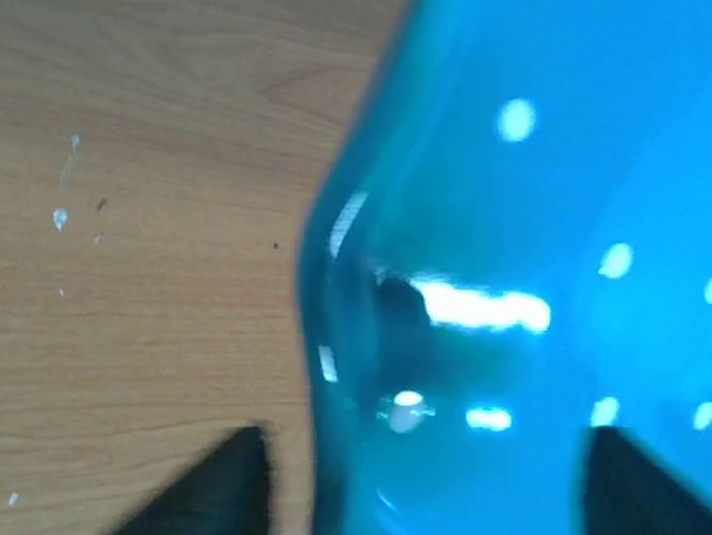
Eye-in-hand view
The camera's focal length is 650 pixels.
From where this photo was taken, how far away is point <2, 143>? Roughly 26.9 cm.
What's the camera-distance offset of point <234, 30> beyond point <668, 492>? My estimate is 26.0 cm.
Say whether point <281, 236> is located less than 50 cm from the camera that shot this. yep
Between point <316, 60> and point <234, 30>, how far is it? I get 4.6 cm.
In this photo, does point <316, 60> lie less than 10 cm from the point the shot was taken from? nope
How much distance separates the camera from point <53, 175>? About 27.8 cm.
